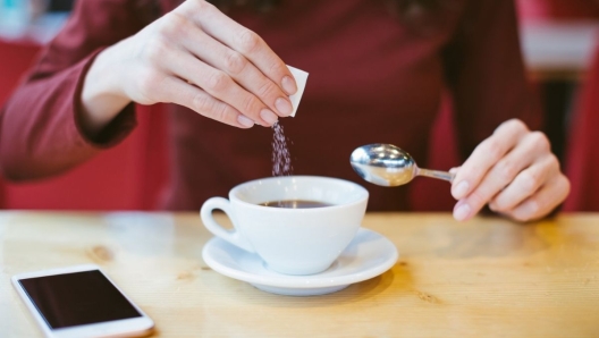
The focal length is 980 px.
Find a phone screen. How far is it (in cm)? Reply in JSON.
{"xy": [77, 298], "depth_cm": 68.1}
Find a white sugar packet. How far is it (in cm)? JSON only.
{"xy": [300, 87], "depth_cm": 74.3}
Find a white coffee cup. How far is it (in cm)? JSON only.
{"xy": [289, 224], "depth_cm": 70.2}
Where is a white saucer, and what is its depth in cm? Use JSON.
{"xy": [329, 280], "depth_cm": 69.2}
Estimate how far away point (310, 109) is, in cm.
100.9
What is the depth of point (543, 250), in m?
0.831
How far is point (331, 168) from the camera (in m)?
1.039
